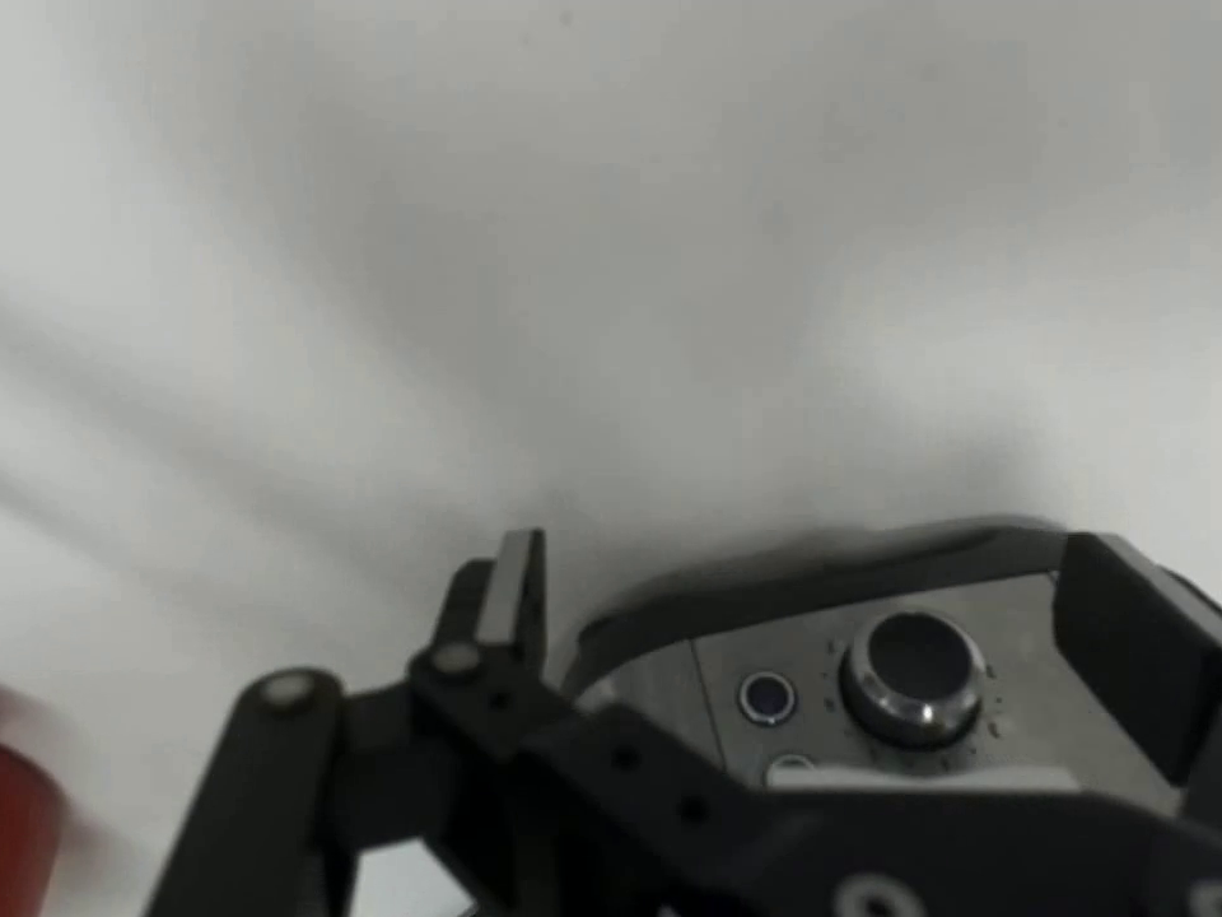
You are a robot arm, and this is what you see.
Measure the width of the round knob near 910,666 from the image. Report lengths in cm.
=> That'd be about 2.1 centimeters.
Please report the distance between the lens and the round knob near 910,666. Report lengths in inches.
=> Close to 5.8 inches.
